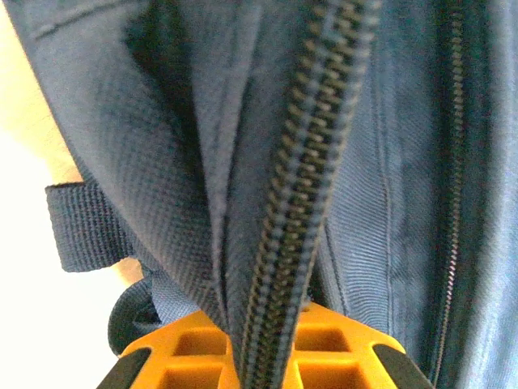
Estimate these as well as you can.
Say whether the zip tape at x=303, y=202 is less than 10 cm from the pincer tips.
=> yes
